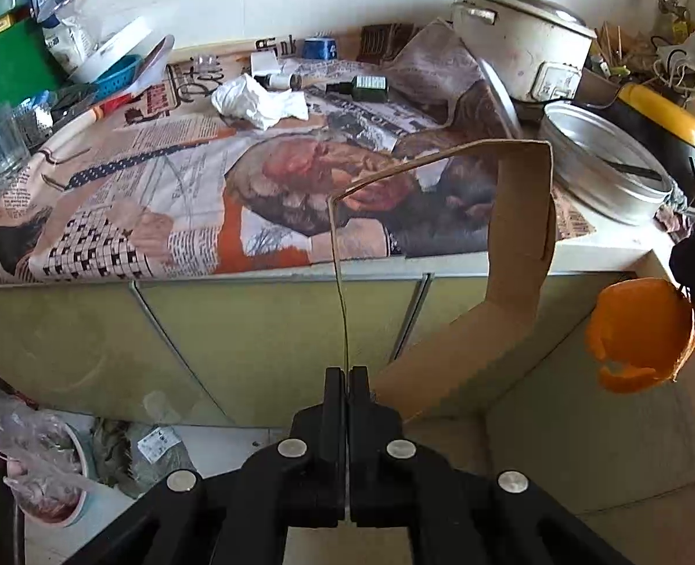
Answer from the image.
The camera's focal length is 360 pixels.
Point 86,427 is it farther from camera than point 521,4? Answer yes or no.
Yes.
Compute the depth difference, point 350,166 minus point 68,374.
About -171 mm.
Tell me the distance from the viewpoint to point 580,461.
About 489 mm.
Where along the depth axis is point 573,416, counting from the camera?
About 532 mm.
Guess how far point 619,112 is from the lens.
About 441 mm.
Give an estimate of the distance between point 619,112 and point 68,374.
About 1159 mm.
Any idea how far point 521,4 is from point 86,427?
About 1379 mm.
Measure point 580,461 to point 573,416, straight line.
About 90 mm.
